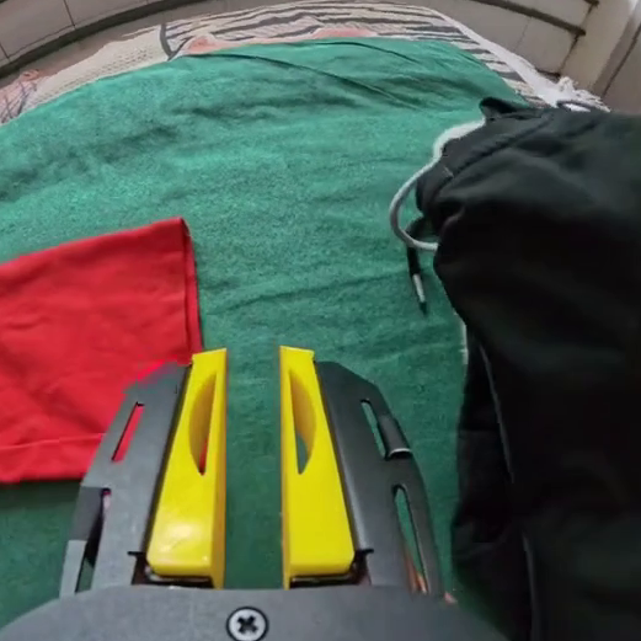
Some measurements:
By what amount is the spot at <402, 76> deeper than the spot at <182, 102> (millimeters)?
65 millimeters.

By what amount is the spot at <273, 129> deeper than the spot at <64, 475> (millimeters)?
190 millimeters.

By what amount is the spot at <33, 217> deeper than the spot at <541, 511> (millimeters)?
151 millimeters.

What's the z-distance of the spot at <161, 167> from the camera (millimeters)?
Roughly 355 millimeters from the viewpoint.

